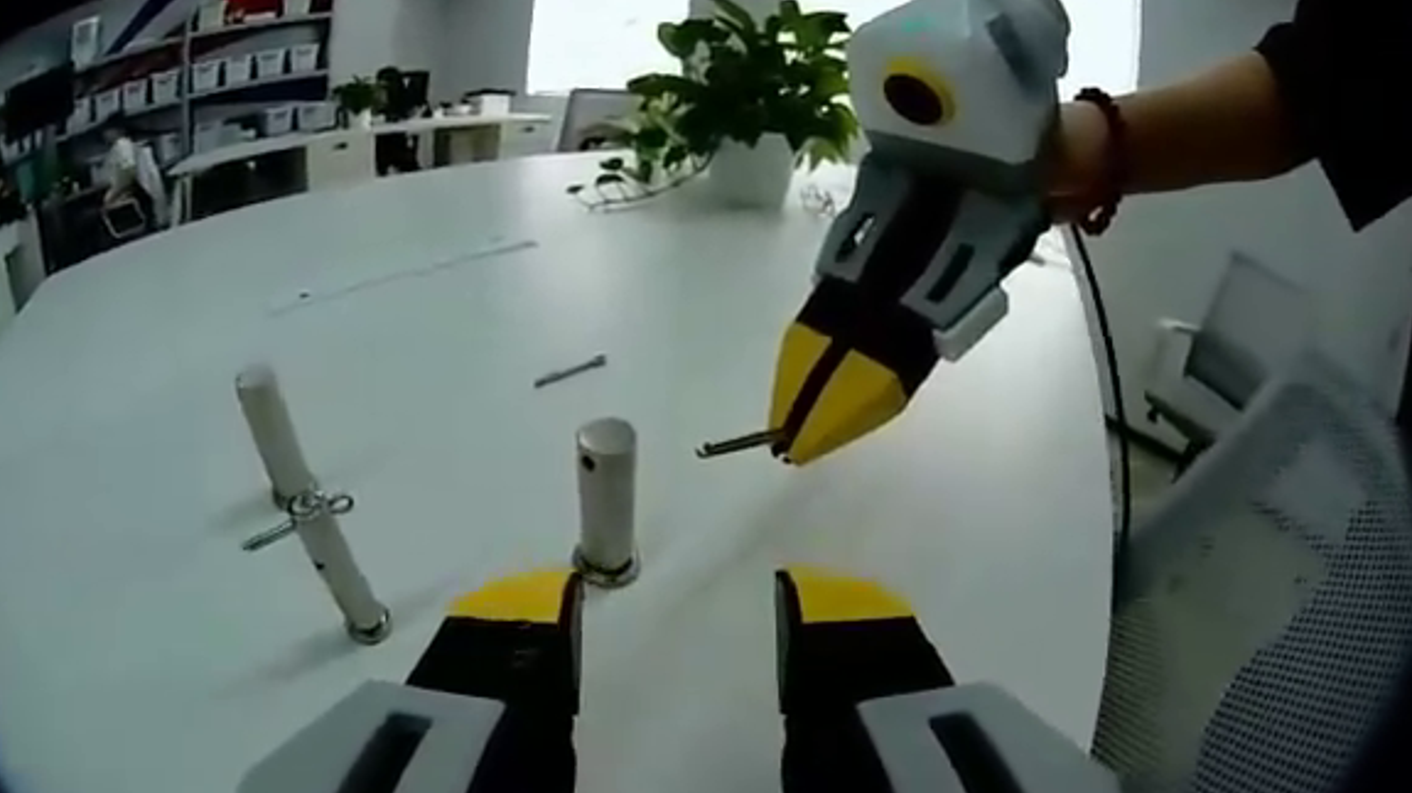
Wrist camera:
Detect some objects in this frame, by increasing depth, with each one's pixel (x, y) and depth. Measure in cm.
white cylindrical post: [261, 398]; 16.1 cm
white cylindrical post: [605, 553]; 17.6 cm
mesh office chair: [588, 111]; 203.3 cm
green potted plant: [359, 96]; 257.3 cm
white storage bin: [268, 62]; 317.3 cm
white storage bin: [303, 57]; 342.2 cm
white storage bin: [310, 116]; 367.8 cm

